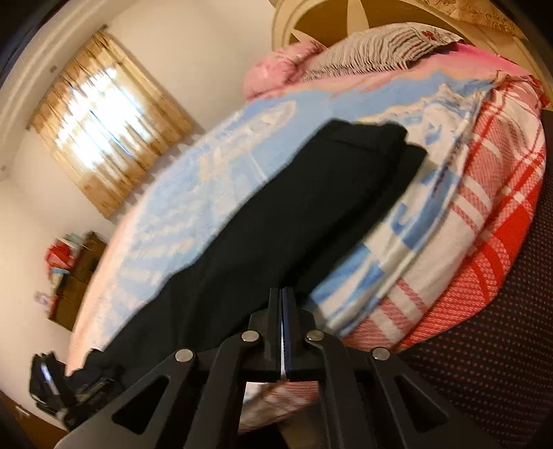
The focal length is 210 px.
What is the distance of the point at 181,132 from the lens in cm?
192.4

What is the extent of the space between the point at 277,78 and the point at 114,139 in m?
1.916

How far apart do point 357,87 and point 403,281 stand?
39.6cm

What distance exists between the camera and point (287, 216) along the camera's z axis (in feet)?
0.507

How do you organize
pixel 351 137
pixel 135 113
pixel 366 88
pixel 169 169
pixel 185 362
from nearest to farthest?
pixel 185 362
pixel 351 137
pixel 366 88
pixel 169 169
pixel 135 113

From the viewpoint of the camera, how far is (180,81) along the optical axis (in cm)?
166.8

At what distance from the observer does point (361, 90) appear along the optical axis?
0.984 ft

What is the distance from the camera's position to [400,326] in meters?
0.080

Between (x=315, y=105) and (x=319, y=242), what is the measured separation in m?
0.389

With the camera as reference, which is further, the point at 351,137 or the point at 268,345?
the point at 351,137

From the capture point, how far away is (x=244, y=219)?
0.194 meters

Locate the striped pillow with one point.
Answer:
(373, 48)

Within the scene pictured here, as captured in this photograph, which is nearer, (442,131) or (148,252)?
(442,131)

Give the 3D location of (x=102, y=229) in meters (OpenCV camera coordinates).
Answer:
(-2.201, 0.023, 2.027)

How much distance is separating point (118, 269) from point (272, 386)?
0.655 meters

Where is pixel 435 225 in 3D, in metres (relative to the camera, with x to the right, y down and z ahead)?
(0.076, -0.001, 0.081)

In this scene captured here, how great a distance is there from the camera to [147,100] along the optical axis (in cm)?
161.7

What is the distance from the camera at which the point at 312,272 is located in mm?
123
